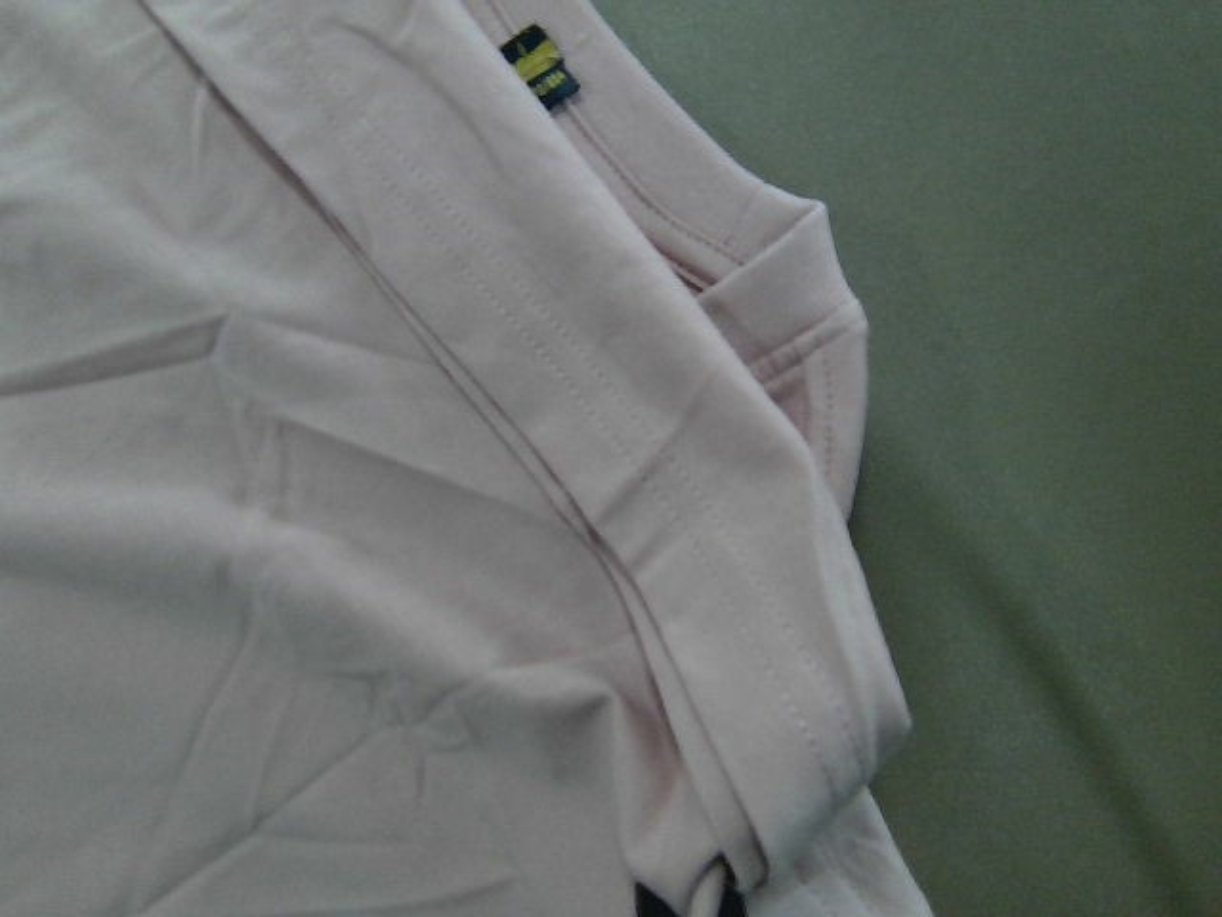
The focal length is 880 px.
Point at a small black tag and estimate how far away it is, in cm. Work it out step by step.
Location: (531, 52)
Edges: (518, 35), (565, 98)
Size in pixels = √((565 - 518)² + (98 - 35)²) = 79 px
Physical size ≈ 1.6 cm
Distance = focal length · physical size / size in pixels = 880 · 1.6 / 79 = 17.8 cm
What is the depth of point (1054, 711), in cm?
16.8
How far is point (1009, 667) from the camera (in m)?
0.17
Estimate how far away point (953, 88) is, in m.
0.18
